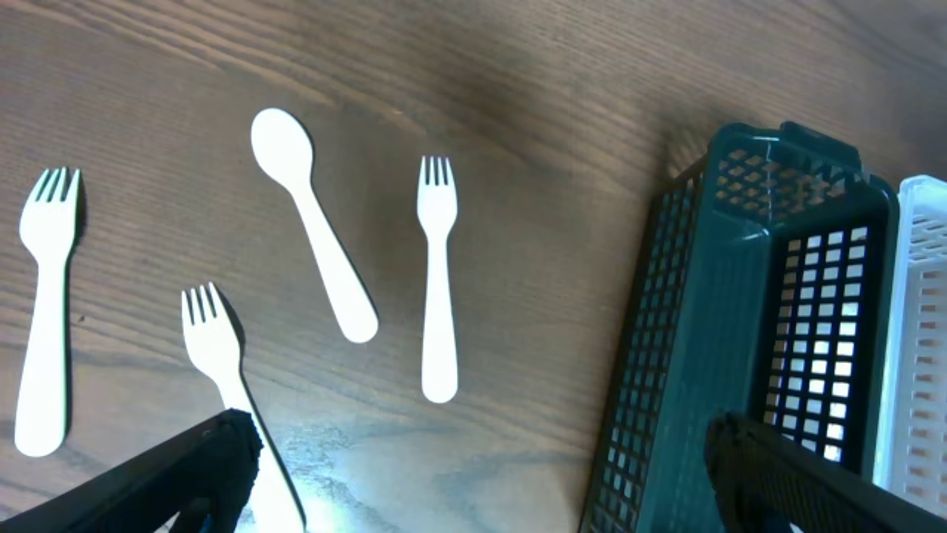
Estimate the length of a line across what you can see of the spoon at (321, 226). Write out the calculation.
Real size ≈ 16.0 cm
Endpoints: (263, 110), (375, 334)
Size in the image = sqrt((375 - 263)^2 + (334 - 110)^2) = 250 px
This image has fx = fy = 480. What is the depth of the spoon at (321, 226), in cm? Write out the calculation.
Depth = focal length * real size / size in the image = 480 * 16.0 / 250 = 30.7 cm
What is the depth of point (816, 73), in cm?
39.7
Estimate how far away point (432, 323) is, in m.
0.31
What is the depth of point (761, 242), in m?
0.36
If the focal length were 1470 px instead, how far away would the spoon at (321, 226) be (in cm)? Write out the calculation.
Depth = focal length * real size / size in the image = 1470 * 16.0 / 250 = 94.1 cm
